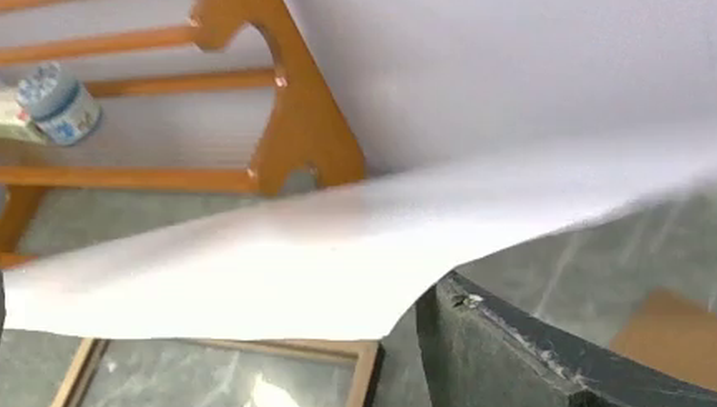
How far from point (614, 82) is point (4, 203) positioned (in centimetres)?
82.0

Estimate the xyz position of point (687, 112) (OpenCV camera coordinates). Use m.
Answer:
(0.254, -0.072, 0.613)

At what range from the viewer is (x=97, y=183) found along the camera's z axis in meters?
0.70

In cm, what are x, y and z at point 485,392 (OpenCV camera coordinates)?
(1.8, 2.8, 11.3)

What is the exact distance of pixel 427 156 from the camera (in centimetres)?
75.4

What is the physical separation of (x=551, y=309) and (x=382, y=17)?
0.923ft

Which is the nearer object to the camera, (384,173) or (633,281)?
(633,281)

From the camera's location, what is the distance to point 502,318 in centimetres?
11.5

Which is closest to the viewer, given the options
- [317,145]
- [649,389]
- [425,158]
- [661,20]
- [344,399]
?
[649,389]

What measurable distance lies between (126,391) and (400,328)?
29.1 cm

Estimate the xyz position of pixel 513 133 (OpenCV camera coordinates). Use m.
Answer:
(0.137, -0.064, 0.690)

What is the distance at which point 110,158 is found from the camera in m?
0.78

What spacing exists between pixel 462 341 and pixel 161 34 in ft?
1.58

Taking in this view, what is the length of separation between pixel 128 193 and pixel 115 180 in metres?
0.22

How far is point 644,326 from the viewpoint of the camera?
60.3cm

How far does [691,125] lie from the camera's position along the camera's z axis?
625 mm

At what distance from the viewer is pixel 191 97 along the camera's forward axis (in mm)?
751

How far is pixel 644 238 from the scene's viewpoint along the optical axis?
648mm

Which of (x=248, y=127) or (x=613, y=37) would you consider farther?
(x=248, y=127)

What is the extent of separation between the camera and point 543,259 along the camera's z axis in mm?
666

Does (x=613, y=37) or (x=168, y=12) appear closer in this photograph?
(x=613, y=37)

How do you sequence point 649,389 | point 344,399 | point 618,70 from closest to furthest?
point 649,389, point 618,70, point 344,399

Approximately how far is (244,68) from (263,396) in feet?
1.03
